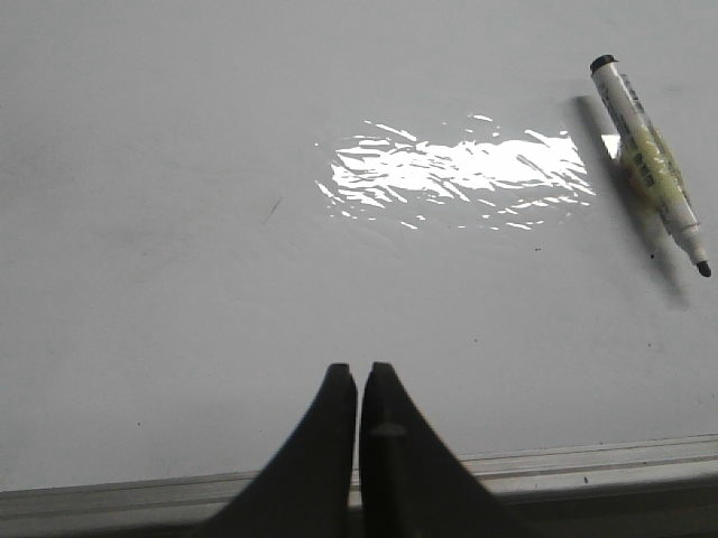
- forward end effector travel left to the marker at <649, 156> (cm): 19
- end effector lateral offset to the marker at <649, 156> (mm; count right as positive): 153
